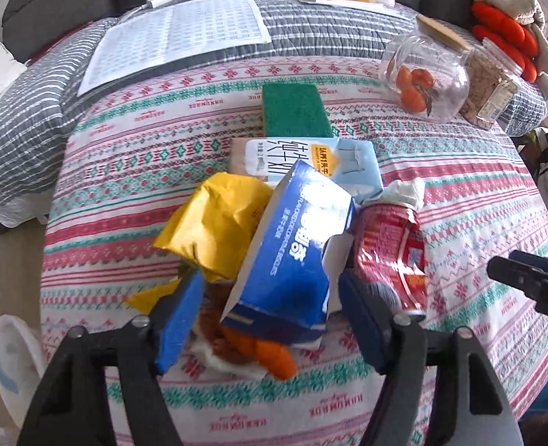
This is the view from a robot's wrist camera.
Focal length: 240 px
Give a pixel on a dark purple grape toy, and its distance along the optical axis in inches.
No dark purple grape toy visible
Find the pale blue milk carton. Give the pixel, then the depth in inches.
<319, 160>, 7.0 inches
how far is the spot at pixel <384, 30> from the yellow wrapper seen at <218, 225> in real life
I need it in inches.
17.5 inches
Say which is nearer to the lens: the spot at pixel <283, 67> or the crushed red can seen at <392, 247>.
The crushed red can seen at <392, 247>
